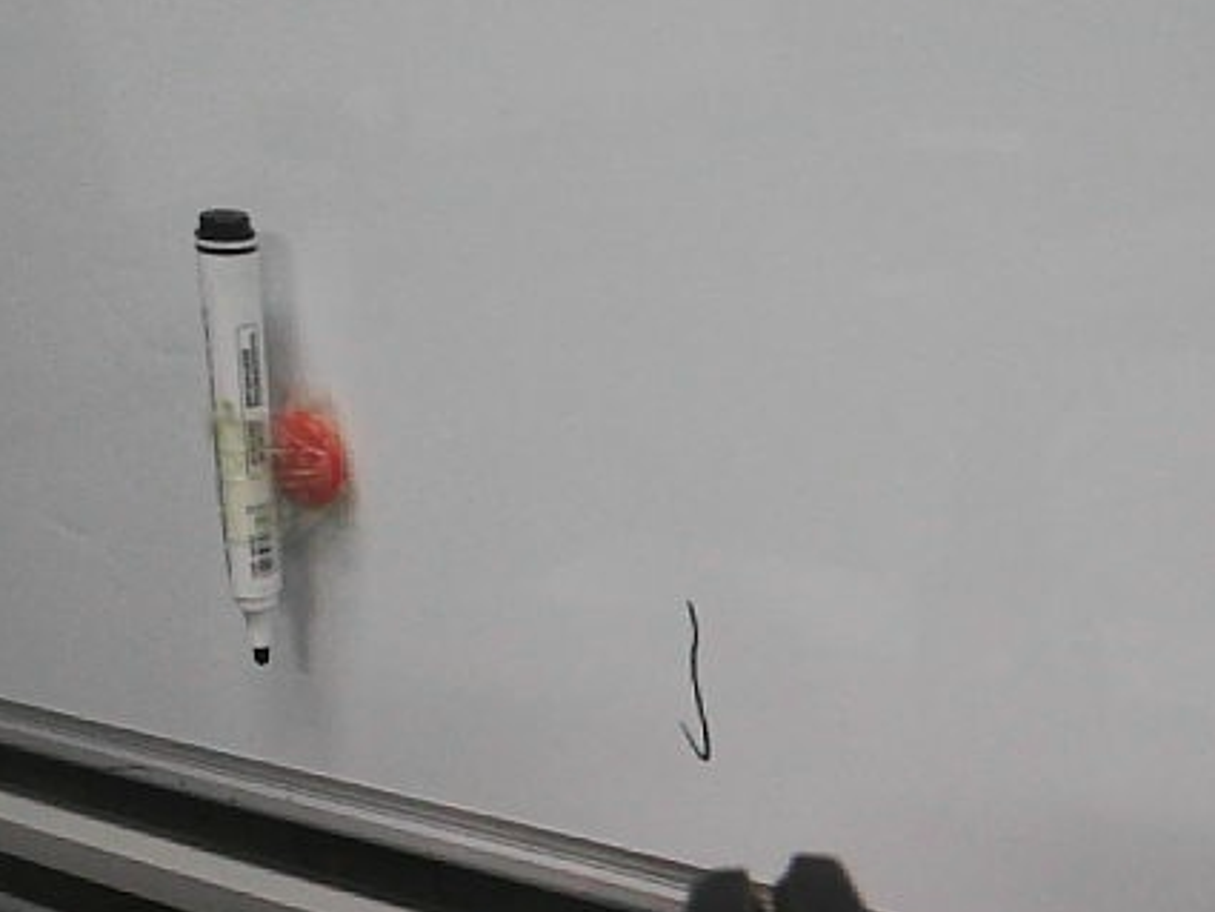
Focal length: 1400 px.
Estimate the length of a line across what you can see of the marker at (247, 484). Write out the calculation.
Actual span ≈ 13.3 cm
Opposite edges: (223, 208), (263, 661)
Span in pixels = √((263 − 223)² + (661 − 208)²) = 455 px
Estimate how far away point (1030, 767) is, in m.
0.341
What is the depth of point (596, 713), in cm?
39.8
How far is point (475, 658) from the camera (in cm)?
41.2
